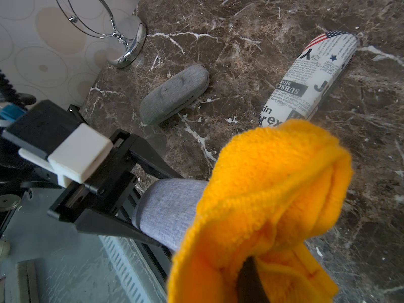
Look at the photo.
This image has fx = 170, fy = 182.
Looking at this picture, how long is the dark grey case at (175, 94) (centimeters)? Round it.
About 17 cm.
Figure out whether the dark grey case at (175, 94) or the newspaper-print case at (311, 81) is nearer the camera.
The newspaper-print case.
width of the dark grey case at (175, 94) (centimeters)? Round it.
About 6 cm.
